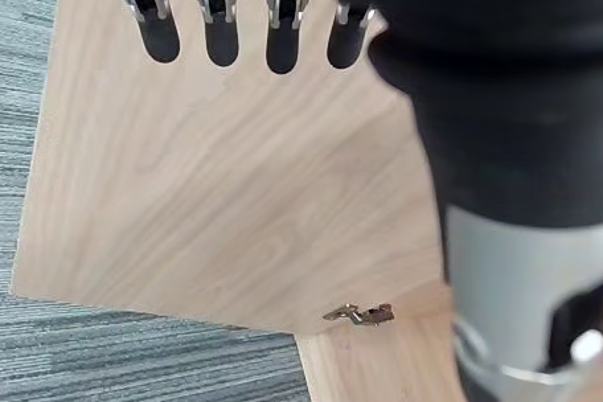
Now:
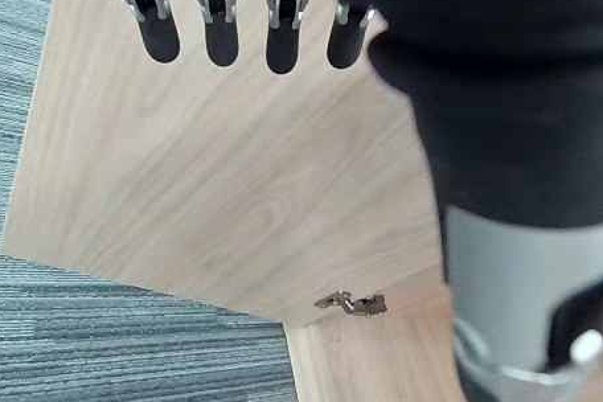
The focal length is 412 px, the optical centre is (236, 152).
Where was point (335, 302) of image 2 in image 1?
[343, 314]
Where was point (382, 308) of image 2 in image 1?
[389, 316]
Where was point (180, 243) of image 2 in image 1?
[187, 275]
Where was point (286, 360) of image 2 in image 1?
[298, 368]
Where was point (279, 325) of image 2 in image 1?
[290, 336]
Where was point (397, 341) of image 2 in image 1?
[405, 341]
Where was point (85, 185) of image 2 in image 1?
[90, 233]
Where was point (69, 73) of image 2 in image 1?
[67, 141]
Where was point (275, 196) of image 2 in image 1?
[278, 231]
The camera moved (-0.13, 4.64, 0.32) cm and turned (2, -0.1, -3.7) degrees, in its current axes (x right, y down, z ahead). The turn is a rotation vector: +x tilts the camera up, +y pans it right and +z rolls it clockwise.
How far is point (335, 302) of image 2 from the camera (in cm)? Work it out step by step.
Match in image 1: (343, 314)
Lens distortion: small
Corrected for the turn = (343, 314) rotated by (-2, 0.1, 3.7) degrees = (334, 338)
Disparity in y = 338 - 302 = 36 px
Pixels from centre = 338 - 152 = 186 px
Depth = (focal length × move down - pixels from centre × move ahead) / disparity = (412 × 4.64 - 186 × 0.32) / 36 = (1911.68 - 59.52) / 36 = 1852.16 / 36 = 51.4 cm
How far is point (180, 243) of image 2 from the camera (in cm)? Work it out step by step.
Match in image 1: (187, 275)
Lens distortion: small
Corrected for the turn = (187, 275) rotated by (-2, 0.1, 3.7) degrees = (179, 287)
Disparity in y = 287 - 243 = 44 px
Pixels from centre = 287 - 152 = 135 px
Depth = (focal length × move down - pixels from centre × move ahead) / disparity = (412 × 4.64 - 135 × 0.32) / 44 = (1911.68 - 43.2) / 44 = 1868.48 / 44 = 42.5 cm
